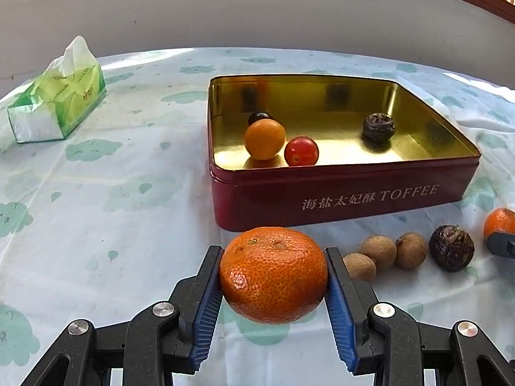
width of the large mandarin = 3.9 centimetres.
greater camera distance (the dark wrinkled fruit at [378, 127], the red toffee tin) = The dark wrinkled fruit.
grip width for the small orange fruit at [264, 139] = 3.5 centimetres.
distance the green tissue pack at [56, 104] to the cherry tomato at [301, 150] = 28.1 centimetres.
